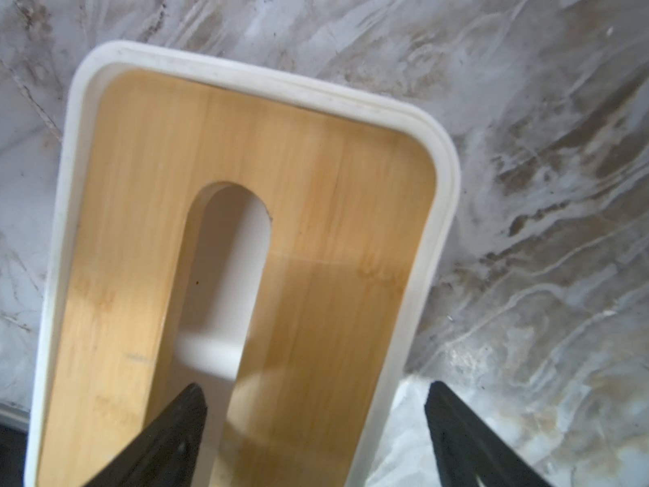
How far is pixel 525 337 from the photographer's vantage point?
0.12 meters

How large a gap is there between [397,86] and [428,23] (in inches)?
1.04

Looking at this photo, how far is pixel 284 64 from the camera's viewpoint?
13.2 cm

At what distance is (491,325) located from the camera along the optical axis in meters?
0.13

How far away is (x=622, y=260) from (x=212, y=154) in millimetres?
162

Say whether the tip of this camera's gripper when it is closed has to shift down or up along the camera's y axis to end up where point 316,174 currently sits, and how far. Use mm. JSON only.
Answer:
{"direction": "up", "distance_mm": 70}

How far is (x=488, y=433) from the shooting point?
7.2 centimetres

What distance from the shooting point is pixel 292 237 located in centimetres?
8.5

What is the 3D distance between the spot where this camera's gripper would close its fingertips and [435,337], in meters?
0.07

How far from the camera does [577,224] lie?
0.12 meters

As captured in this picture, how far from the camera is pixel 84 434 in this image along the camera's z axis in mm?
97

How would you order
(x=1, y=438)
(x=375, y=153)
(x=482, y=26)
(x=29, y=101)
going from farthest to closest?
(x=1, y=438) > (x=29, y=101) > (x=482, y=26) > (x=375, y=153)

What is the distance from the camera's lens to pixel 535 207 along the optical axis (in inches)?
4.64

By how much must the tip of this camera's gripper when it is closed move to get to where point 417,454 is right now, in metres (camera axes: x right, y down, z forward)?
(0.048, 0.048, 0.042)

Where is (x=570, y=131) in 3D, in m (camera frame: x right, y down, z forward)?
(0.099, -0.042, 0.113)

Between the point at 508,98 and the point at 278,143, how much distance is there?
0.10 m

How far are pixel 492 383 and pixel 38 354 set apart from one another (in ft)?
0.92

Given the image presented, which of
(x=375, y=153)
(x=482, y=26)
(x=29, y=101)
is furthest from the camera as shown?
(x=29, y=101)

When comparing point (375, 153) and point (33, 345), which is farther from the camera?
point (33, 345)

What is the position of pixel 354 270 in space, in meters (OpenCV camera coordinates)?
(0.009, 0.008, 0.084)

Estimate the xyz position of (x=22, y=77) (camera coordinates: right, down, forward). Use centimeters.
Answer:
(-18.9, -9.6, 16.3)

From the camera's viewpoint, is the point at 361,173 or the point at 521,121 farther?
the point at 521,121

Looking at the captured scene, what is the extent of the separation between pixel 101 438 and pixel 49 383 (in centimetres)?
2.7

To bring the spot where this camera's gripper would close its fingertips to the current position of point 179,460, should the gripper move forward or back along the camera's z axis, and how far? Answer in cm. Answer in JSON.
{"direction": "back", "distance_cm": 1.7}

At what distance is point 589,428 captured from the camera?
12.2 cm

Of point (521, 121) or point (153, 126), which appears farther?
point (521, 121)

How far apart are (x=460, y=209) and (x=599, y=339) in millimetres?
76
